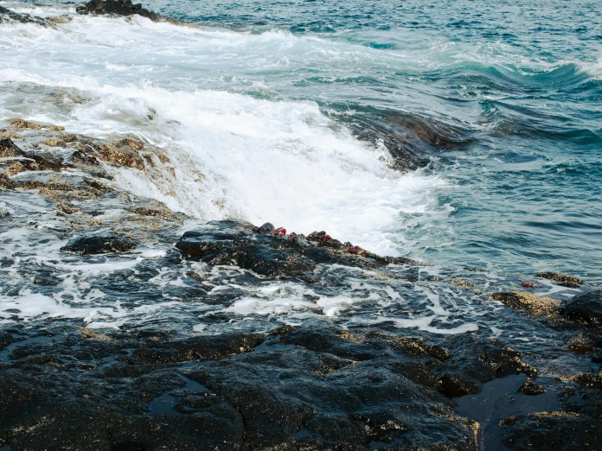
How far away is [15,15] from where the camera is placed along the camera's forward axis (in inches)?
977

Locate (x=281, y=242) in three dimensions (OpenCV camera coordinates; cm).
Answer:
(-25, 22, 718)

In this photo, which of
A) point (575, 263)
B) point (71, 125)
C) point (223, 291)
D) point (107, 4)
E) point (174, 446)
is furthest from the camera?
point (107, 4)

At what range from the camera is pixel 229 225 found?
778 cm

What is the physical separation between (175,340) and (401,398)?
1859 mm

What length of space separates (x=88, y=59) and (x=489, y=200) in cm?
1625

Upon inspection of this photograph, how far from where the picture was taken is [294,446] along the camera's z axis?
329 cm

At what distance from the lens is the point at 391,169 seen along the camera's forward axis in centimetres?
1407

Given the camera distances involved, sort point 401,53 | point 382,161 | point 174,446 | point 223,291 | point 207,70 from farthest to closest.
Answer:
point 401,53, point 207,70, point 382,161, point 223,291, point 174,446

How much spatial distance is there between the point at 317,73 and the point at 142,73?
6.87 meters

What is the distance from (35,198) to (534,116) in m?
15.8

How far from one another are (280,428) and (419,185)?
34.7 feet

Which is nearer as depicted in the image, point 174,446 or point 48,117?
point 174,446

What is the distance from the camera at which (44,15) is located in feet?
96.0

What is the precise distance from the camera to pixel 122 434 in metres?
3.19

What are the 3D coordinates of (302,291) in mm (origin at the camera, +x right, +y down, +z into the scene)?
(14, 725, 6090)

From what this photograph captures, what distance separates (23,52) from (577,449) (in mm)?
22042

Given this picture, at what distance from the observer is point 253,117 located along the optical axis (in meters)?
15.3

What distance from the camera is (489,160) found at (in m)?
15.0

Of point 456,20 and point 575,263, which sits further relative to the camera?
point 456,20

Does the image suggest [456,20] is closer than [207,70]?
No

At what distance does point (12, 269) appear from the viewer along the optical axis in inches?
227

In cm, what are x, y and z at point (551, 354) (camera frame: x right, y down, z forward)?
(219, 113, 490)
